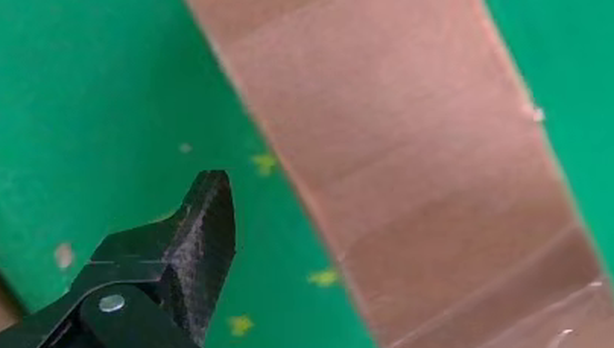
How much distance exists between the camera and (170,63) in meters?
0.350

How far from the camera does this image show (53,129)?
0.355 metres

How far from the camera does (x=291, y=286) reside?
0.392 meters

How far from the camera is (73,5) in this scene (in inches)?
13.33

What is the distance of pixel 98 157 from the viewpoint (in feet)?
1.185

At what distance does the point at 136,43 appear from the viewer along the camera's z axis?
0.346 meters

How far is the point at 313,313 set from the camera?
0.397 m

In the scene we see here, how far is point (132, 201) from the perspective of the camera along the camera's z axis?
1.213ft

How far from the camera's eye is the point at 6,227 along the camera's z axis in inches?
14.45
